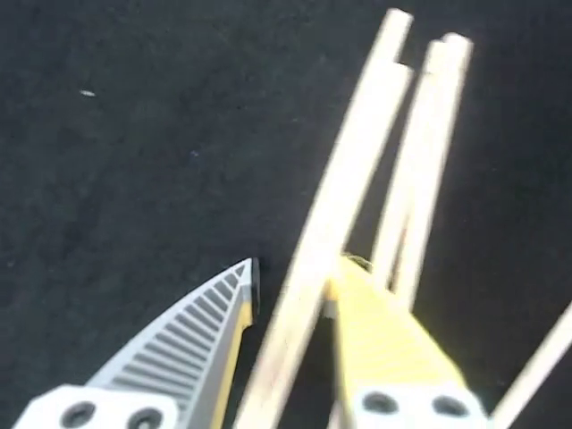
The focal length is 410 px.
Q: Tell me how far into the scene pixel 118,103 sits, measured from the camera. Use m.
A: 0.115 meters
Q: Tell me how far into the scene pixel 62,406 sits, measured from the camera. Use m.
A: 0.071 meters
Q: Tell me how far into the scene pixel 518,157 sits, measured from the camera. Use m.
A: 0.121 meters
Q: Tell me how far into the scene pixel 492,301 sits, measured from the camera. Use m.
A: 0.127 meters
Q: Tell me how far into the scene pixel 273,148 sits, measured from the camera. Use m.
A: 0.120 meters
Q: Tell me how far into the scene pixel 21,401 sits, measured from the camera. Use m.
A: 0.127 meters
